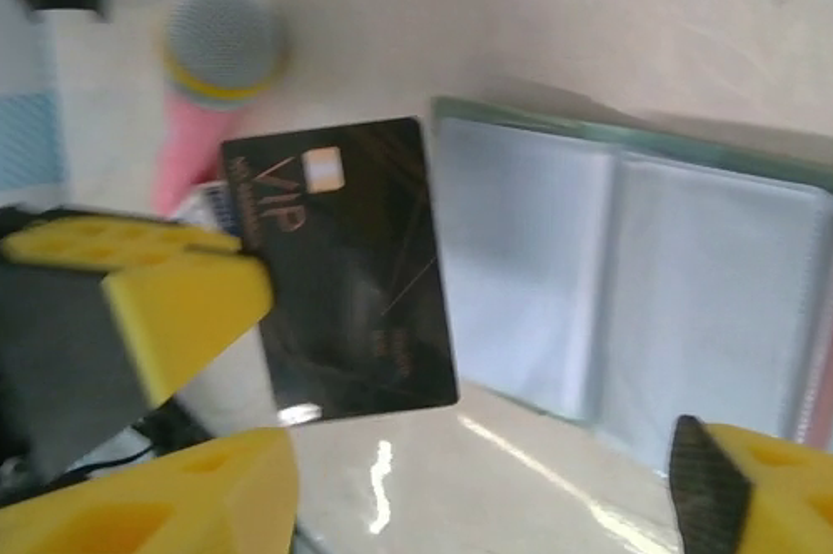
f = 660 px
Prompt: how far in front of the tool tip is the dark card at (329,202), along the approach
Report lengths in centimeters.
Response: 9.1 centimetres.

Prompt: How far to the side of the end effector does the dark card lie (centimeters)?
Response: Left: 4.1 centimetres.

